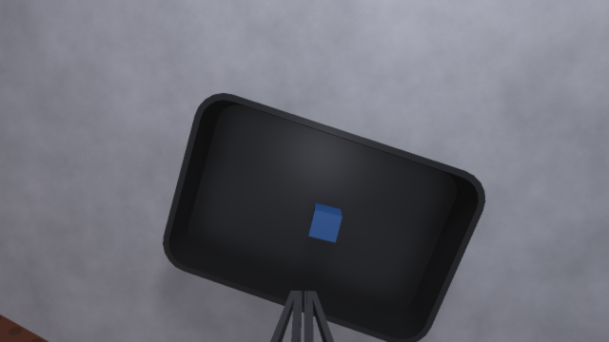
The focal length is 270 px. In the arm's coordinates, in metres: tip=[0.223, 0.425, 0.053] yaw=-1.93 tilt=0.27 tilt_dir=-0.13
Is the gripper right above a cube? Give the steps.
Cube: at (325, 222)
Spot straight below the gripper: (314, 206)
Error right in the picture ≈ 0.011 m
Error up in the picture ≈ -0.007 m
Picture right, in the arm's axes = (cos(yaw), sin(yaw)) = (cos(-1.93), sin(-1.93)) = (-0.352, -0.936)
Picture up, in the arm's axes = (-sin(yaw), cos(yaw)) = (0.936, -0.352)
Move = error right * picture right + error up * picture up = 0.011 * (-0.352, -0.936) + (-0.007) * (0.936, -0.352) = (-0.010, -0.008) m
Goal = tip + move = (0.223, 0.425) + (-0.010, -0.008) = (0.213, 0.417) m
Length of the move = sqrt((-0.010)^2 + (-0.008)^2) = 0.013 m
Lined up (within 0.02 m)? 0.013 < 0.02, so yes
